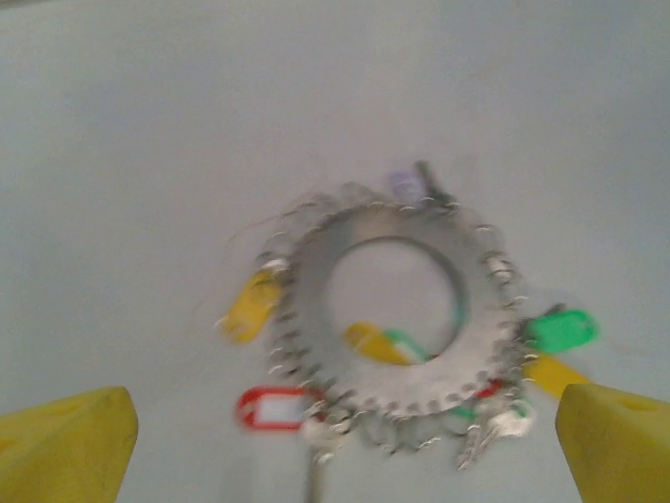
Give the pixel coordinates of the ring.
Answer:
[402,386]

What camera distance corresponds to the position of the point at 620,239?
0.303m

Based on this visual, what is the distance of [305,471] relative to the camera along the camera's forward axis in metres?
0.219

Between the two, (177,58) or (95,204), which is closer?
(95,204)

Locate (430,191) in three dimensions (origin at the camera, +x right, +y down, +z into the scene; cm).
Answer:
(7.1, -4.5, 31.1)

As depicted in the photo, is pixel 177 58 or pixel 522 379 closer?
pixel 522 379

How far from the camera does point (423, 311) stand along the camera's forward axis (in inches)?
10.47

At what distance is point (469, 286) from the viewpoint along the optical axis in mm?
276

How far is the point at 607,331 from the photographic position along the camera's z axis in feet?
0.882

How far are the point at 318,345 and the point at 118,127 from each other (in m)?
0.224

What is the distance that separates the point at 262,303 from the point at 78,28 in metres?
0.307

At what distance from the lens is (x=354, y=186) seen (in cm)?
30.7

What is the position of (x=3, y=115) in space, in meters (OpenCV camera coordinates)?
(-0.247, -0.102, 0.313)

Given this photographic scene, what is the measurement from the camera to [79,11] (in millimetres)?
374

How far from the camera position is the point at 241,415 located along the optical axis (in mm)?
230

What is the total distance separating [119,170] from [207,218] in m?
0.077

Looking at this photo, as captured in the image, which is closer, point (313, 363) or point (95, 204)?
point (313, 363)

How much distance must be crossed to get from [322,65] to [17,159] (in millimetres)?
244

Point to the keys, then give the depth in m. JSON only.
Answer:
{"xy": [561, 330], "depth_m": 0.262}
